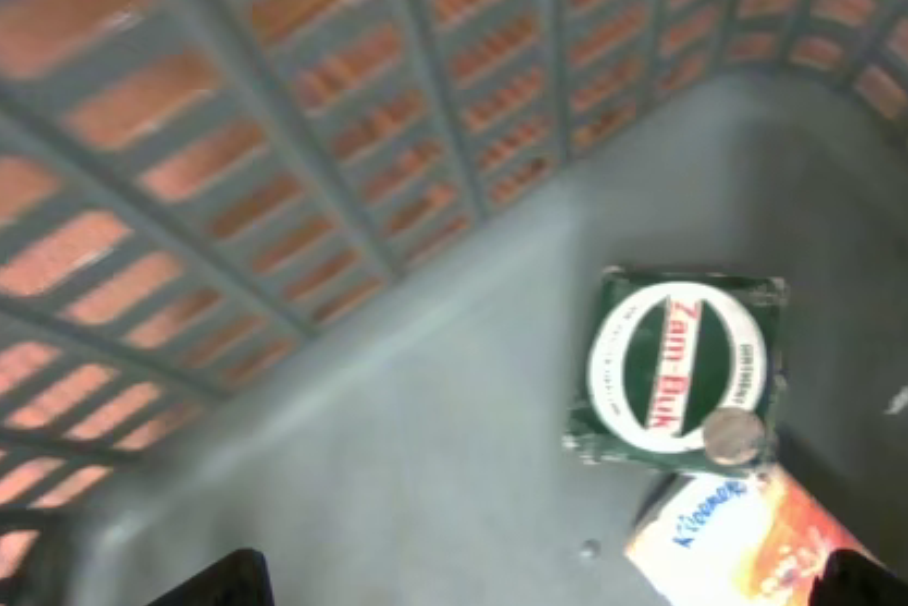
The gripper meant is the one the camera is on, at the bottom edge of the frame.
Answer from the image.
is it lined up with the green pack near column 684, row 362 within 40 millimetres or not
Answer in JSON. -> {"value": false}
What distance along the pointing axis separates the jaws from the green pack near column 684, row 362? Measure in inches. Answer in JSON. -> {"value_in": 4.9}
